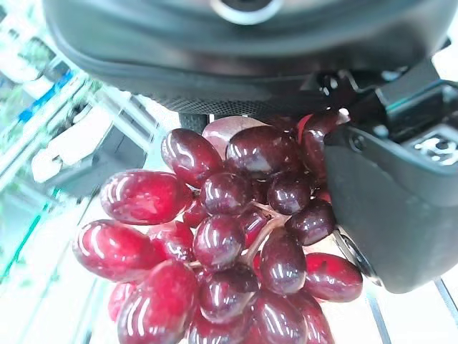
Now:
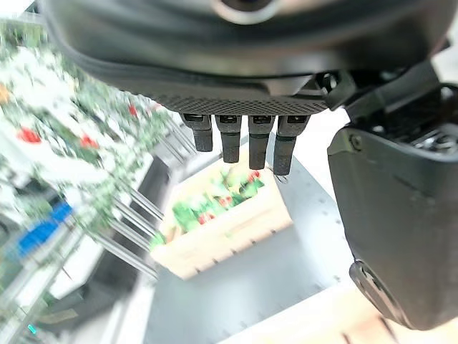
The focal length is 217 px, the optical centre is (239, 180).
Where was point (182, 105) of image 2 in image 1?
on the gripper
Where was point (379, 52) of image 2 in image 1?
on the gripper
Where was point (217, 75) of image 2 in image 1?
on the gripper
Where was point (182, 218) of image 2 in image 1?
hidden
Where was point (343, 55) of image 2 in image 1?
on the gripper
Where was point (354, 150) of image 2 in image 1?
on the gripper
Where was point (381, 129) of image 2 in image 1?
on the gripper
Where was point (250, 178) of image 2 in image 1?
hidden
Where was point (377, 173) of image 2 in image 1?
on the gripper
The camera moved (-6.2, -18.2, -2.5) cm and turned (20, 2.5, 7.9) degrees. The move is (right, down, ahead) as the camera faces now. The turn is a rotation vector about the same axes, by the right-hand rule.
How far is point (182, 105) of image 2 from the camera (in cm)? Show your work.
Same point in image 1: it moves with the camera, so can't triangulate
Estimated depth ~ 8.0 cm
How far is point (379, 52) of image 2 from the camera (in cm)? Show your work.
Same point in image 1: it moves with the camera, so can't triangulate
Estimated depth ~ 4.9 cm
